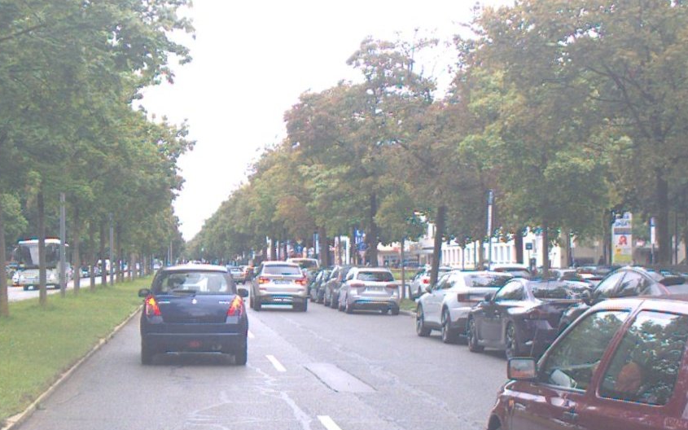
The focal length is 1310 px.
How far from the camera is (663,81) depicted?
24.0m

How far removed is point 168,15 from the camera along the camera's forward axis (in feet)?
64.7

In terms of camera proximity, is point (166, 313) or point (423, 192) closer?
point (166, 313)

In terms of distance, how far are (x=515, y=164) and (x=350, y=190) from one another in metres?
27.8

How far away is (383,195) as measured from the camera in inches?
2398

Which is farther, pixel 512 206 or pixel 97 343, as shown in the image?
pixel 512 206

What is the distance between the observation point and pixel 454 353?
2401 centimetres

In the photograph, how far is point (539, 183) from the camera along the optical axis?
3112cm

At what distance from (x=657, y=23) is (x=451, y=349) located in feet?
22.2

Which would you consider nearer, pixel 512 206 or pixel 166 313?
pixel 166 313

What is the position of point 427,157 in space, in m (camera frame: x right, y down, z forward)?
(2.78, -1.84, 44.89)

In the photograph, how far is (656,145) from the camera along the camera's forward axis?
894 inches

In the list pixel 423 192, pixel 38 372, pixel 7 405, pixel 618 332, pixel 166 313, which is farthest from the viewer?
pixel 423 192

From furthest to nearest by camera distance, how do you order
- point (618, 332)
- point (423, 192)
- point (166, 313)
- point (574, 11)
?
point (423, 192) → point (574, 11) → point (166, 313) → point (618, 332)

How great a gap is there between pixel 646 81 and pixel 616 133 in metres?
1.65

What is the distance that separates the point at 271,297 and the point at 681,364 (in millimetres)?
38600

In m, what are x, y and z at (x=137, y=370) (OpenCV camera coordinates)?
(-3.05, 2.18, 19.21)

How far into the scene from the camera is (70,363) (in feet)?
58.2

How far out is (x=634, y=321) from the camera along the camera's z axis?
21.8 ft

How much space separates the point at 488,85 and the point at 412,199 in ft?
61.5

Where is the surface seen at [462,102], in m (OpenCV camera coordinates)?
(3.36, -3.07, 38.22)

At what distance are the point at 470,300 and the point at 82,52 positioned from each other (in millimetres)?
9836

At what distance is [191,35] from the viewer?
19.9 meters
